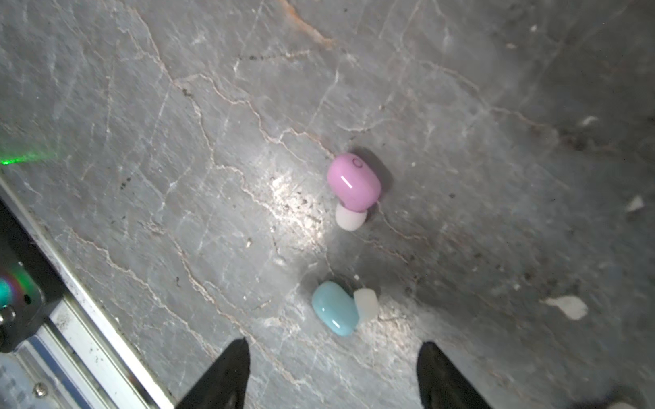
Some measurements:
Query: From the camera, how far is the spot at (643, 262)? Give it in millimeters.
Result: roughly 87 mm
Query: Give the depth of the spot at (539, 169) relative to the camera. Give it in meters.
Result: roughly 0.090 m
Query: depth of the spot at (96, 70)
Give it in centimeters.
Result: roughly 13.2 cm
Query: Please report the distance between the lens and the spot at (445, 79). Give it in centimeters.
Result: roughly 9.3 cm
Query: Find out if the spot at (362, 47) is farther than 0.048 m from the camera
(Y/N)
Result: Y
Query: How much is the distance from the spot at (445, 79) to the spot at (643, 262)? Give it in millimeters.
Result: roughly 88 mm
